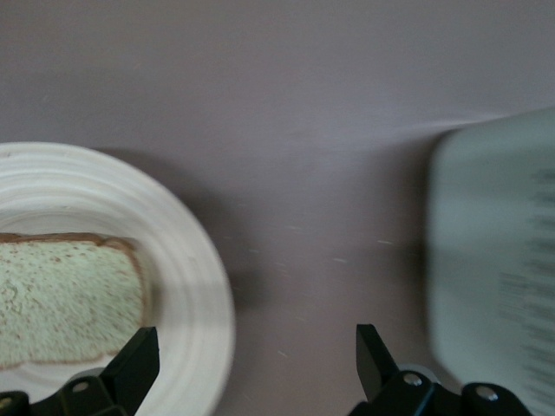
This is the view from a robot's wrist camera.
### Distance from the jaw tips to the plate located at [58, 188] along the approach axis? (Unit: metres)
0.118

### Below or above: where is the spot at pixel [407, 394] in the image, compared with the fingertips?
below

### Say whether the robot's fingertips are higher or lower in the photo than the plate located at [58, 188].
lower

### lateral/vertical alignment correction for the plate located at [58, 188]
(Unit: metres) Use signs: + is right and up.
[-0.169, 0.064]

